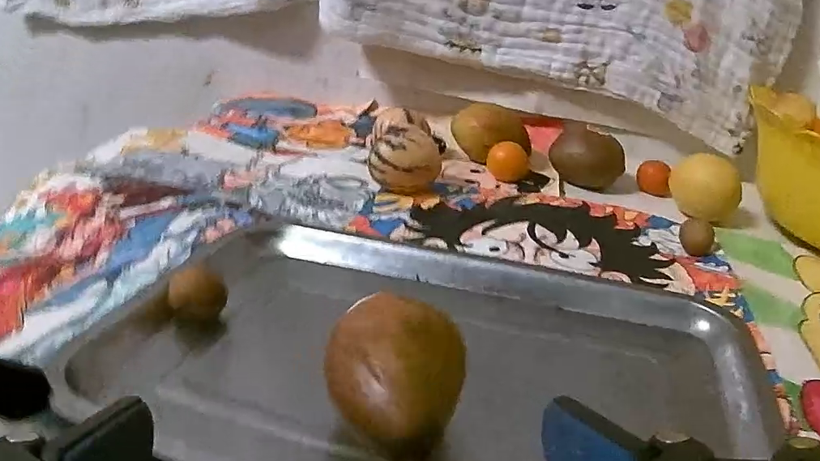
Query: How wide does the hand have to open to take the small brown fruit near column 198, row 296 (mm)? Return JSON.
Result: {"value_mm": 31}
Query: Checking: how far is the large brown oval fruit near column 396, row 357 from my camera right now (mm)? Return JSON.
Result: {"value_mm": 199}
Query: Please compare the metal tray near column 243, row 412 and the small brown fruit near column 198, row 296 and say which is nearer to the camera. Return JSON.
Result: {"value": "metal tray"}
